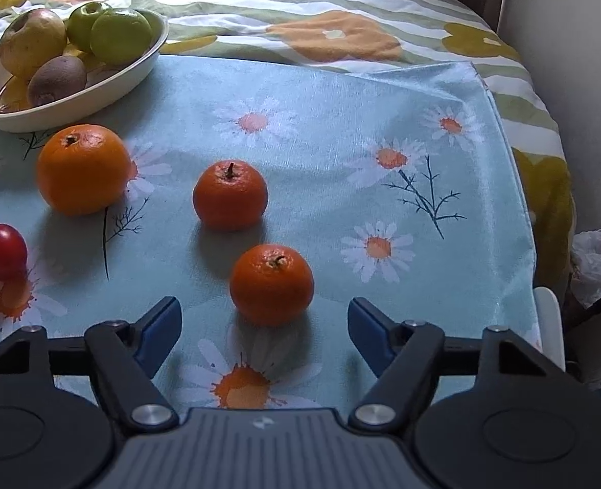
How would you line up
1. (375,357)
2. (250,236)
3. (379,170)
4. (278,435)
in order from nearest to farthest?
(278,435) < (375,357) < (250,236) < (379,170)

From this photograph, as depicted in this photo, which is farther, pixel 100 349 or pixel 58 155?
pixel 58 155

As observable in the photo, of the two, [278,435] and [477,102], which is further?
[477,102]

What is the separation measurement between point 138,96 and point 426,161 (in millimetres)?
225

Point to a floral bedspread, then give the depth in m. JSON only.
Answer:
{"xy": [308, 2], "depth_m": 0.819}

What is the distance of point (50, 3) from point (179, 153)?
3.913 feet

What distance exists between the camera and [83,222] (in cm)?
19.5

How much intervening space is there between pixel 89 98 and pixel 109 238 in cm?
11.0

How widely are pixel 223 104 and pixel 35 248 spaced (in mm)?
168

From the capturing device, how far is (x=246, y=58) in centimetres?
61.6

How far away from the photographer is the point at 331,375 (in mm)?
160

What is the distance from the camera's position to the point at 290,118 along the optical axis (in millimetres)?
259

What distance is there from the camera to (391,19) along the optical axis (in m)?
0.802

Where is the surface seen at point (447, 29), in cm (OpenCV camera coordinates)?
(39.1, -53.1, 80.5)

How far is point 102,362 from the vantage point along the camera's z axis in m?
0.071

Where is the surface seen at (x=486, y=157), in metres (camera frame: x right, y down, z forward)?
(0.134, -0.059, 0.243)

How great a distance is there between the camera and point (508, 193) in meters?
0.215

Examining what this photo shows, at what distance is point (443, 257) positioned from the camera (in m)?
0.199
